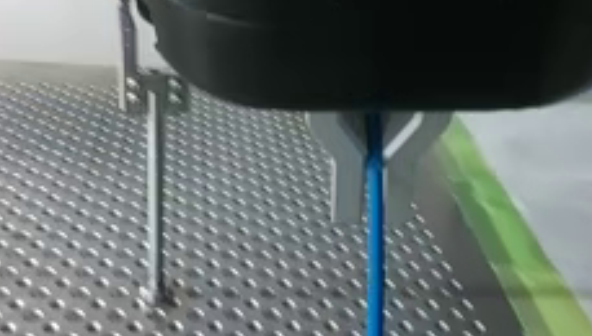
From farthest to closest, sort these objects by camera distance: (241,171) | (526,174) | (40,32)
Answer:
(40,32) > (526,174) > (241,171)

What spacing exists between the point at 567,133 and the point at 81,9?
75.9 cm

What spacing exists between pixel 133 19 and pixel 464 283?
0.240 metres

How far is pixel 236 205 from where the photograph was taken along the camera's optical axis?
0.523m

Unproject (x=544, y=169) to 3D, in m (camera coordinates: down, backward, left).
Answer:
(0.001, -0.638, -0.202)

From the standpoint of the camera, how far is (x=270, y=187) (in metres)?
0.555

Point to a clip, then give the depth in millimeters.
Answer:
[153, 187], 393 millimeters

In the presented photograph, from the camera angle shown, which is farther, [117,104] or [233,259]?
[117,104]

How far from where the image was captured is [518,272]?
1.558 ft

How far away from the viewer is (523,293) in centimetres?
45.3

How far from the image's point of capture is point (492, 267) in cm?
47.6

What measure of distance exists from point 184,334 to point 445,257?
176 millimetres

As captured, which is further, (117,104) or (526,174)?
(117,104)

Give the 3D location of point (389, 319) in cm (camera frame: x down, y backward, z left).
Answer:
(8.1, -41.9, -5.0)

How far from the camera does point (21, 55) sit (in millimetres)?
1197

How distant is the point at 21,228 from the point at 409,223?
24.3 cm

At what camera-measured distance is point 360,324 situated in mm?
412

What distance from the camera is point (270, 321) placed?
0.407 meters
